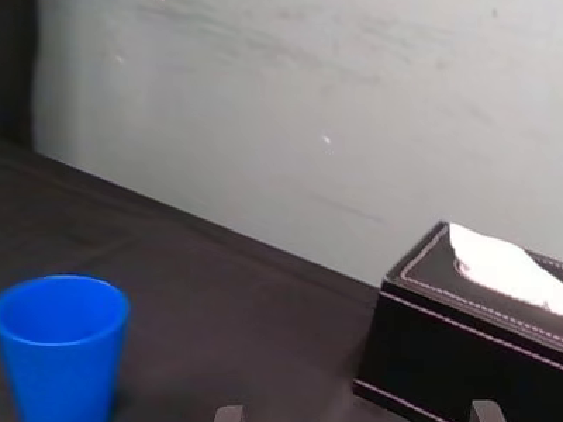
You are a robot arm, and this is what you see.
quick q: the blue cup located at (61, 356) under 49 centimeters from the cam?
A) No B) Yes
B
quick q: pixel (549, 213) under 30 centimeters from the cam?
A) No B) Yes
A
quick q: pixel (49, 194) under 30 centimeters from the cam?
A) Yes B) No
B
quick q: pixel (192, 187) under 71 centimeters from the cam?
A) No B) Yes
A
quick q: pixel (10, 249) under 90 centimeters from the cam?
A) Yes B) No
A
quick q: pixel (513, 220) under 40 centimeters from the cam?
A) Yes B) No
B
